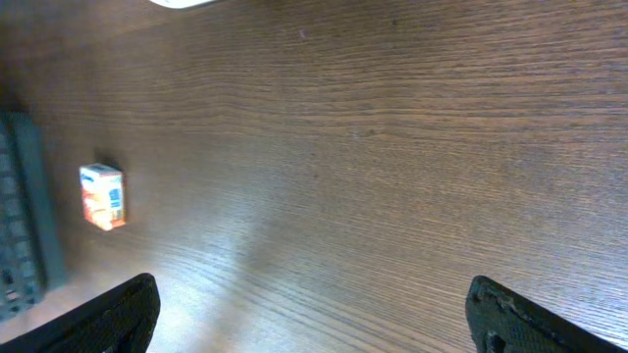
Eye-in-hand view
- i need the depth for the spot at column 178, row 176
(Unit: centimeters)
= 34.4
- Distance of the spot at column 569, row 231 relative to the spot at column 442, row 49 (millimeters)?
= 120
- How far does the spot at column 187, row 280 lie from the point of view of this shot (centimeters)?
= 37.0
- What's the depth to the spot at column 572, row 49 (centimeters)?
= 15.2
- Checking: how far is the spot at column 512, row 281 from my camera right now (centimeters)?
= 18.4
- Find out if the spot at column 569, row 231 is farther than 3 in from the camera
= yes
